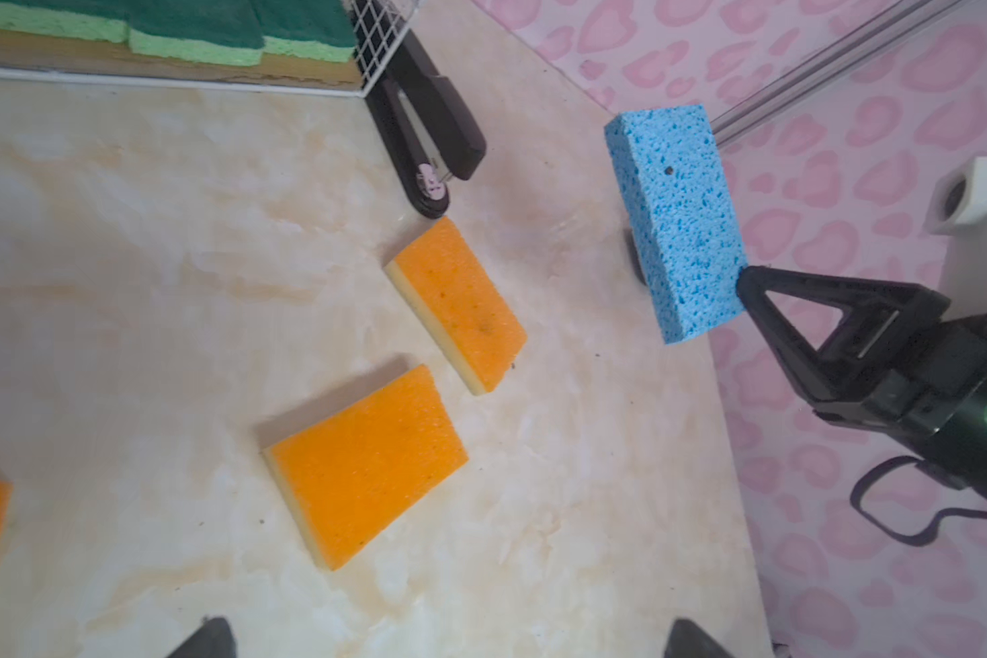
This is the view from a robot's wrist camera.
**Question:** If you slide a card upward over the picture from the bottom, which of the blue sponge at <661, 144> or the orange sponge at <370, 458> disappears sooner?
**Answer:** the orange sponge

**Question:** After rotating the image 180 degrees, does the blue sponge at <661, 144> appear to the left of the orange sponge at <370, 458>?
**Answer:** yes

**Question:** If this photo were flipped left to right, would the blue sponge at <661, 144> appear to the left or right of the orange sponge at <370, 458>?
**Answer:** left

